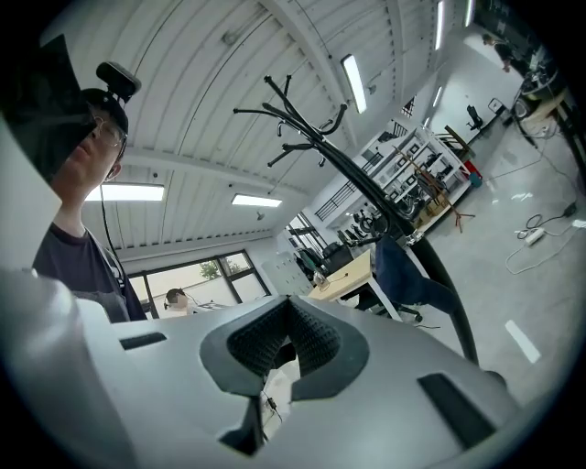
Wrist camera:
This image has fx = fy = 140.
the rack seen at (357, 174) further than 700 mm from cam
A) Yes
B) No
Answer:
B
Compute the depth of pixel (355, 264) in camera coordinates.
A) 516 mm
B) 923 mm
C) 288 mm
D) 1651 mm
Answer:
D
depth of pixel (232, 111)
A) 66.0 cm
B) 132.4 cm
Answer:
B
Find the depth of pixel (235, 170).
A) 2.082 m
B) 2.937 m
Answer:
A
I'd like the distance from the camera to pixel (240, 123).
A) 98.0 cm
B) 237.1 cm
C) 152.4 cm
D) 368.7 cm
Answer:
C
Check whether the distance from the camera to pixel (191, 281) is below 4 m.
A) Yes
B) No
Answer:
A
